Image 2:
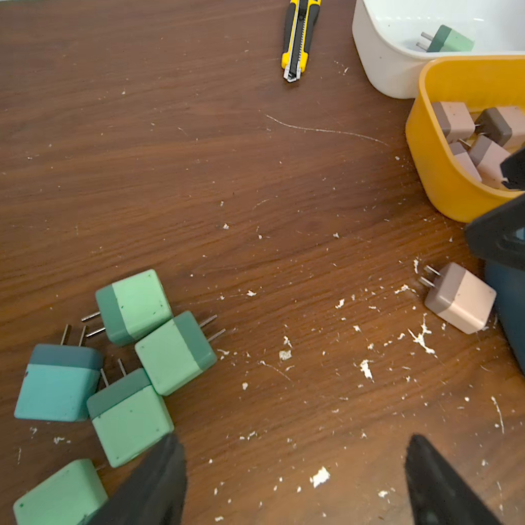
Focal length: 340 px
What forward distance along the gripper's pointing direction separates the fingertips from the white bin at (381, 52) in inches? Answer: About 14 inches.
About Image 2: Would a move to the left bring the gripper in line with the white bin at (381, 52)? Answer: Nope.
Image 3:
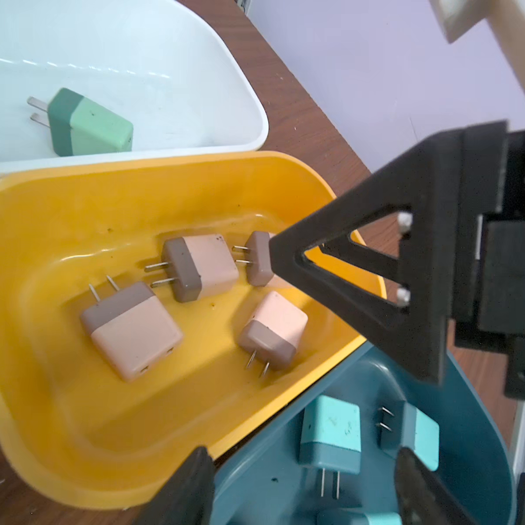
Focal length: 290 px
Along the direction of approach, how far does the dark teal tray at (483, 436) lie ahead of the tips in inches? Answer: About 4 inches.
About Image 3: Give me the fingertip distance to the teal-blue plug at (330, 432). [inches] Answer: About 5 inches.
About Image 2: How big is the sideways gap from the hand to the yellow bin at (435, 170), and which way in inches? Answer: 5 inches to the right.
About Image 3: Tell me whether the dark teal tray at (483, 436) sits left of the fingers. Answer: Nope.
